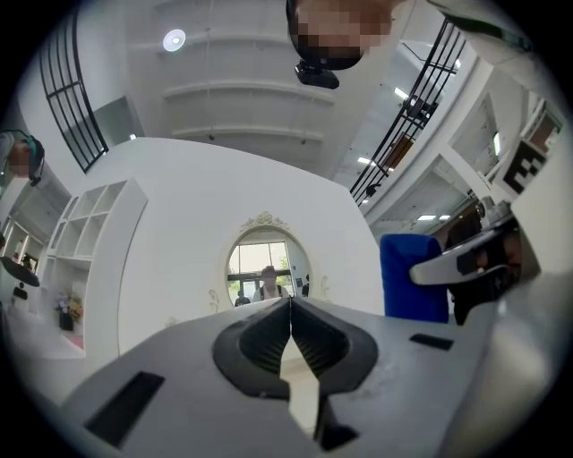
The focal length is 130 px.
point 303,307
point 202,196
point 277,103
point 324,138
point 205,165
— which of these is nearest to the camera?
point 303,307

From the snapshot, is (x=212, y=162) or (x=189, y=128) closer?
(x=212, y=162)

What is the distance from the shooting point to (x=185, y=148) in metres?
1.256

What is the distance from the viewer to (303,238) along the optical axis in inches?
33.85

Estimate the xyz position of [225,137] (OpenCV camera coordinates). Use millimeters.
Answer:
(-2060, -3097, 3803)

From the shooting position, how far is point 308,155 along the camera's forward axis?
4775mm

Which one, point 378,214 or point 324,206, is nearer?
point 324,206

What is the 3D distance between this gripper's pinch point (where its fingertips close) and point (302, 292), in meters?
0.668

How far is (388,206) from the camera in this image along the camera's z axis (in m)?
2.587

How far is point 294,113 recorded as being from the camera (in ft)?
11.375

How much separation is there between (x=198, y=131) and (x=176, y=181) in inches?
164.96

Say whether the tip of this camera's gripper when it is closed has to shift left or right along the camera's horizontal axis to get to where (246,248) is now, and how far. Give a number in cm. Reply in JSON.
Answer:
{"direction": "left", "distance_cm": 24.2}

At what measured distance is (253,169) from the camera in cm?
116.7

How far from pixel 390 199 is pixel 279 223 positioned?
2.920 meters

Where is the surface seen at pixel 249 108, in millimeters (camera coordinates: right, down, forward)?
(-1117, -3641, 3193)

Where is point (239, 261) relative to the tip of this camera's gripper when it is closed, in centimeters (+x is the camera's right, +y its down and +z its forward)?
(-27.2, 13.1, 61.5)

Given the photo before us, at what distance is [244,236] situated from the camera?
2.621 feet

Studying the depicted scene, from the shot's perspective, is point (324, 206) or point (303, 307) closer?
point (303, 307)

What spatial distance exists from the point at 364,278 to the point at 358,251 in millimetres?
196

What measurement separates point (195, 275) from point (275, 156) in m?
5.077

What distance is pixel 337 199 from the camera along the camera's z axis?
1.163 m

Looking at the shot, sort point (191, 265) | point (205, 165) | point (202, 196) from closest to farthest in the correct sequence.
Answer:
point (191, 265) → point (202, 196) → point (205, 165)

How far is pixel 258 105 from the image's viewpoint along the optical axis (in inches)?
123.64

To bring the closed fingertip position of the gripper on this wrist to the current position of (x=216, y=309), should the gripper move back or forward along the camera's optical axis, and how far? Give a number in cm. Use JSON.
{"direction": "forward", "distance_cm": 45.3}

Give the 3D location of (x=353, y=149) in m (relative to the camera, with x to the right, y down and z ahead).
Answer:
(2.405, -2.862, 4.167)

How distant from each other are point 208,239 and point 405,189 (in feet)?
10.887

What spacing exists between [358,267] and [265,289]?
62.1cm
